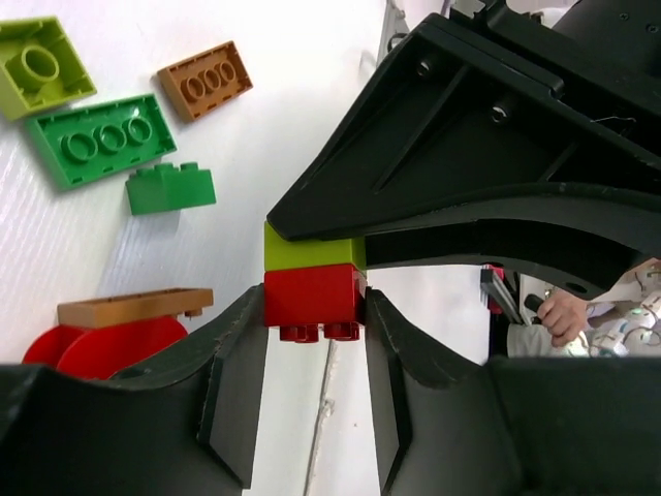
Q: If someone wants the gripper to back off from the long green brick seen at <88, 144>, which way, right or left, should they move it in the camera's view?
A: right
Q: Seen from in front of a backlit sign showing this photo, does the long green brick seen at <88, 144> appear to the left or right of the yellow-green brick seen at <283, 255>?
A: left
